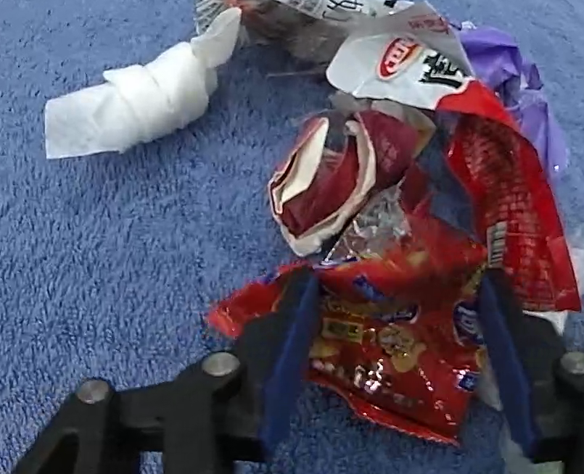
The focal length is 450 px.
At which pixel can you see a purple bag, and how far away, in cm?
(521, 79), 15.4 cm

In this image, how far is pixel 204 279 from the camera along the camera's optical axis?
153mm

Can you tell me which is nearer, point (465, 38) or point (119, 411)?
point (119, 411)

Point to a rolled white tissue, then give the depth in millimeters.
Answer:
[138,102], 150 millimeters

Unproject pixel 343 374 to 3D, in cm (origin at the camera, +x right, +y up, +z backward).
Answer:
(1.4, -4.3, -13.4)

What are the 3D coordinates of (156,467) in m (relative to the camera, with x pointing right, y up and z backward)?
(-0.047, -0.074, -0.126)

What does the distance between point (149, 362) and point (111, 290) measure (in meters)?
0.027

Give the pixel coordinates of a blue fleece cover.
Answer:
(7, 254)

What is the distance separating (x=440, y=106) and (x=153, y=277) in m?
0.111

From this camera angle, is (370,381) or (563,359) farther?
(370,381)

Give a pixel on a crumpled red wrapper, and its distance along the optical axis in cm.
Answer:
[333, 173], 14.6 cm

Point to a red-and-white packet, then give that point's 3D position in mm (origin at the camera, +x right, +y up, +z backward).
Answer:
[406, 57], at (38, 61, -138)

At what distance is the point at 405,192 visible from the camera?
0.141 metres

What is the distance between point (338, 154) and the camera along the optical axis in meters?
0.148

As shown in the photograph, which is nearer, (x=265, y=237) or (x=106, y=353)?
(x=106, y=353)

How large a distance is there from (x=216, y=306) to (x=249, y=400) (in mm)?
70

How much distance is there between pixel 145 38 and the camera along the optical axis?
19.5 centimetres

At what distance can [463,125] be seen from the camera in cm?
13.0

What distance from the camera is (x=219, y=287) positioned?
0.152 metres

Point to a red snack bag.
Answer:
(398, 326)

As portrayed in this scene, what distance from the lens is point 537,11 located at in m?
0.254

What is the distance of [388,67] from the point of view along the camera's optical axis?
14.1cm

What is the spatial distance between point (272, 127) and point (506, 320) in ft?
0.411
